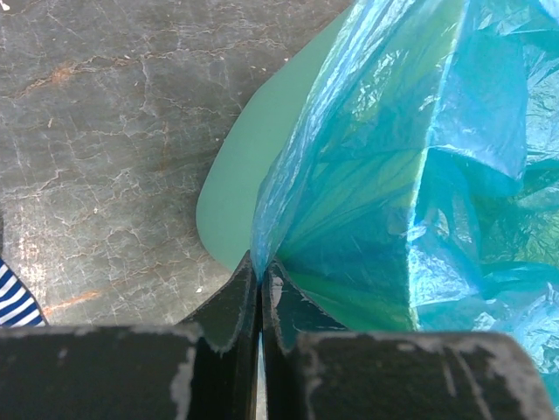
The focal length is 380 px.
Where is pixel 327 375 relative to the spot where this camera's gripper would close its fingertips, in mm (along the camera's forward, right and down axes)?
(-118, 12, -6)

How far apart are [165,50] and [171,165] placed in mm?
96

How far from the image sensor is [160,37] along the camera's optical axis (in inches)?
12.11

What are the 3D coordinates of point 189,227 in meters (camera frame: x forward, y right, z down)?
(0.319, -0.077, 0.015)

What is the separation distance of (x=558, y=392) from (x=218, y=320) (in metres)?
0.19

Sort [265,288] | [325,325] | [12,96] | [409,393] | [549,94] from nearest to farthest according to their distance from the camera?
1. [409,393]
2. [325,325]
3. [265,288]
4. [549,94]
5. [12,96]

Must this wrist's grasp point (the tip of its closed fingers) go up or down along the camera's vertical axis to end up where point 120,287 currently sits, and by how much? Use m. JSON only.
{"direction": "down", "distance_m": 0.043}

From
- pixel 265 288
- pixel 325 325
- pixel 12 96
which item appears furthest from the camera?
pixel 12 96

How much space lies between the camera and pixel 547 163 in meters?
0.20

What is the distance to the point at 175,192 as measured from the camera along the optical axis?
1.029 feet

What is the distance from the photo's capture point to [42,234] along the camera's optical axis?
271mm

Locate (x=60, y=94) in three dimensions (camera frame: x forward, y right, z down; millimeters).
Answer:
(276, -165, -87)

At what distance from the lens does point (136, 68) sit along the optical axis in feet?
0.98

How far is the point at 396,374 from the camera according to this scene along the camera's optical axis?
0.102 ft

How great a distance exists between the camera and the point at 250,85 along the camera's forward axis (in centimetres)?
34.3

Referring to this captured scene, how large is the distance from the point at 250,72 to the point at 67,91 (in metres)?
0.15

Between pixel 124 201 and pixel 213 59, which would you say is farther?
pixel 213 59

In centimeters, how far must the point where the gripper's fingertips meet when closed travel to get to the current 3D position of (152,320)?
19.8

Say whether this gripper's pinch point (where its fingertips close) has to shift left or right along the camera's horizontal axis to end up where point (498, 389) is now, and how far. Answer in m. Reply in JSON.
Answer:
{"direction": "right", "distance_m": 0.025}

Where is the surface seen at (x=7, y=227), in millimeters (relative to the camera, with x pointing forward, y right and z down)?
(261, -196, 12)

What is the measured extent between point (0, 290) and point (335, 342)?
0.30 meters

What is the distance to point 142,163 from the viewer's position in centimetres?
30.2

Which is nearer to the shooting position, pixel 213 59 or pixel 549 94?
pixel 549 94

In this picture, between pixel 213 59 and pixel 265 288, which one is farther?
pixel 213 59

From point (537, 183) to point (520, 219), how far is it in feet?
0.07

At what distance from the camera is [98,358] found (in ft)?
0.10

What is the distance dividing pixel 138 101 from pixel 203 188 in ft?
0.29
